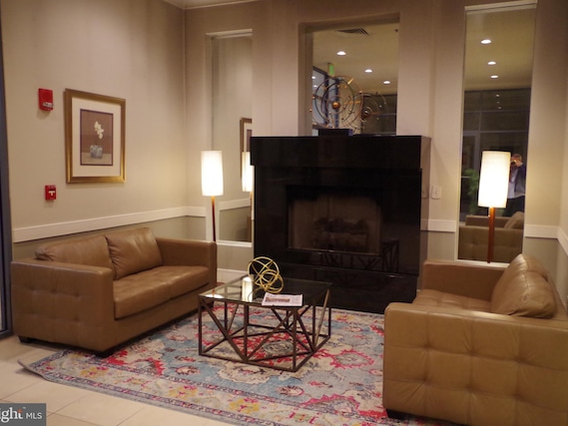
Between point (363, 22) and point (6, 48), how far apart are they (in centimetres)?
312

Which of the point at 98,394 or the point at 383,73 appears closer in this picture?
the point at 98,394

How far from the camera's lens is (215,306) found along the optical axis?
444 centimetres

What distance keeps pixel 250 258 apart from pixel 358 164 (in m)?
1.78

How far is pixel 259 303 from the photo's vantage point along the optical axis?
307 centimetres

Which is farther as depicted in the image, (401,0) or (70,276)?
(401,0)

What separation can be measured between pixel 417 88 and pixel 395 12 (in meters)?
0.75

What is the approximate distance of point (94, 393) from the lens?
2.81 m

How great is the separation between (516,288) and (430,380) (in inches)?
27.6

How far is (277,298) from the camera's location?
3.13 m

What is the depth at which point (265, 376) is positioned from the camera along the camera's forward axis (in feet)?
9.87

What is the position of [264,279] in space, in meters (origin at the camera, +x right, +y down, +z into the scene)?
(-0.15, 0.51, 3.58)

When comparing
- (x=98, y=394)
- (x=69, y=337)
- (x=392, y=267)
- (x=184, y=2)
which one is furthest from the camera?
(x=184, y=2)

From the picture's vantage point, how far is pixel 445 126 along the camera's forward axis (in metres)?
4.27

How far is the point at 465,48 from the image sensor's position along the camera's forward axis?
13.9 ft

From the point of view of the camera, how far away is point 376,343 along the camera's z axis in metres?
3.57

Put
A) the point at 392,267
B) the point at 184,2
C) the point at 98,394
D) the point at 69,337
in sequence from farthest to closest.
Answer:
the point at 184,2 > the point at 392,267 > the point at 69,337 > the point at 98,394

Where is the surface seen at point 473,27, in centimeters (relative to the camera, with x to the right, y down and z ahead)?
(185, -181, 453)

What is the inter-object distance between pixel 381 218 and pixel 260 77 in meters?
2.01

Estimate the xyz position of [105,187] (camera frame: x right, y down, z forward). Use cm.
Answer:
(-166, -24, 441)

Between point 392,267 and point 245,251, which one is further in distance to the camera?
point 245,251

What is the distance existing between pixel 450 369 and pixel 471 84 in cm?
360

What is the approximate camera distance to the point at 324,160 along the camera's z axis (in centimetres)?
430
